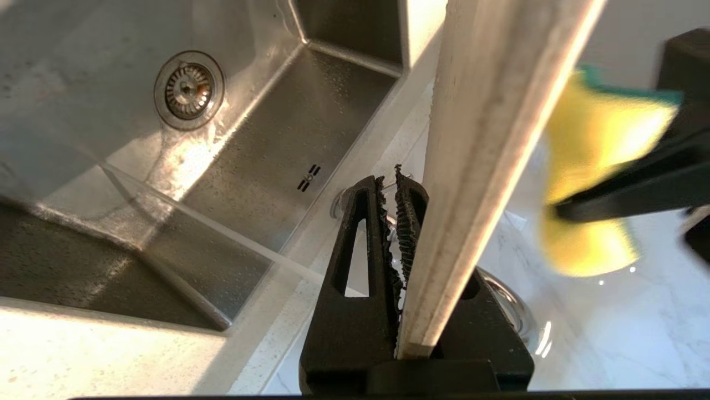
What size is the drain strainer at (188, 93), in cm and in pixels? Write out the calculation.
Actual size ≈ 11.2 cm
Opposite edges: (188, 51), (188, 129)
Apparent size = 129 - 51 = 78 px
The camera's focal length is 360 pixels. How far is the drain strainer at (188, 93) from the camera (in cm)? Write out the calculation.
Depth = focal length × actual size / apparent size = 360 × 11.2 / 78 = 51.7 cm
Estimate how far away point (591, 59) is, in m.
0.610
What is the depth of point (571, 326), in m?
0.511
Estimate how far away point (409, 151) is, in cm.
66.7
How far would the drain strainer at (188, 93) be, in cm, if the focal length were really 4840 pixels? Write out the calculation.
Depth = focal length × actual size / apparent size = 4840 × 11.2 / 78 = 695.0 cm
